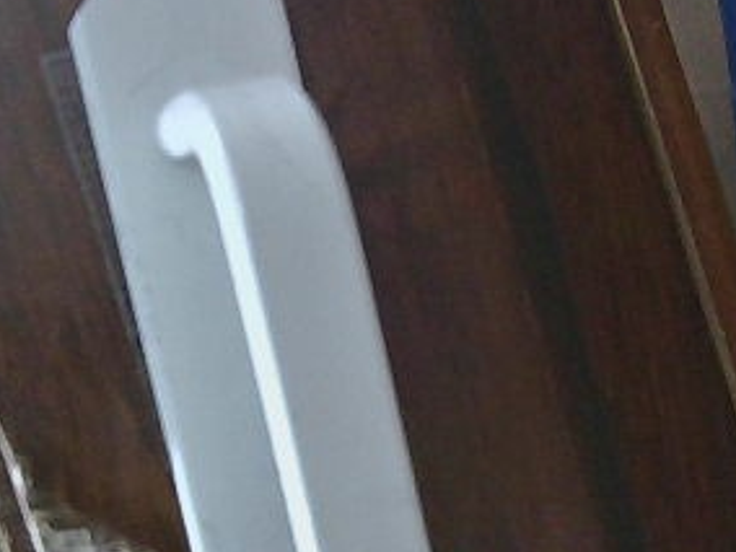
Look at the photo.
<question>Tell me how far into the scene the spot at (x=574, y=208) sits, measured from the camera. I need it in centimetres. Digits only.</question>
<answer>31.7</answer>
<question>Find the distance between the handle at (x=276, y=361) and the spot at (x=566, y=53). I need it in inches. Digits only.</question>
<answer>8.3</answer>
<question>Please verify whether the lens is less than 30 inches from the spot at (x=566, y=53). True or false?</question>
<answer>true</answer>
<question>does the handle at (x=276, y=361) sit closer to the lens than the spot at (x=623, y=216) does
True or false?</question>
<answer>true</answer>
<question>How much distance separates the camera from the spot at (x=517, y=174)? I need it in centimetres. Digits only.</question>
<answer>31.3</answer>
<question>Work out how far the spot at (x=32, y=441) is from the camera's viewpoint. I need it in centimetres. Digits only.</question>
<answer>26.0</answer>
